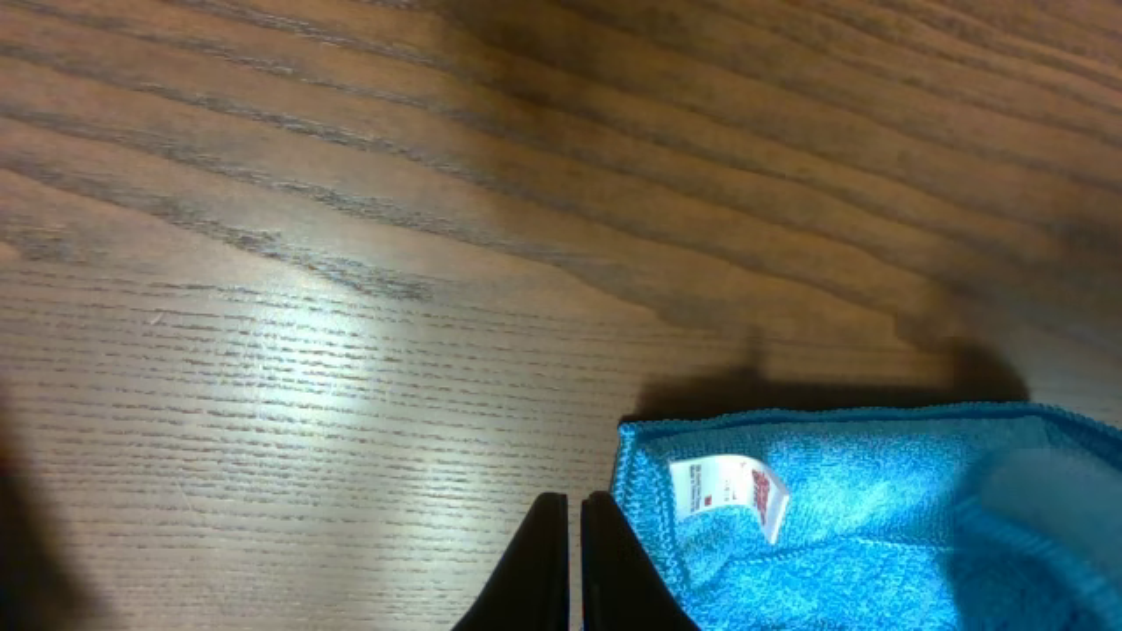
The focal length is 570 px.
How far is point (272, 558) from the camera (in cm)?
17.9
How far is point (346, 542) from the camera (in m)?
0.181
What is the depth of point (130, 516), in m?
0.166
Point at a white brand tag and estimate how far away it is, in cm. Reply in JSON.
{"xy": [719, 481], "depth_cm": 16.4}
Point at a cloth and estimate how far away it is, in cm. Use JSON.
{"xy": [952, 533], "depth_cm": 18.5}
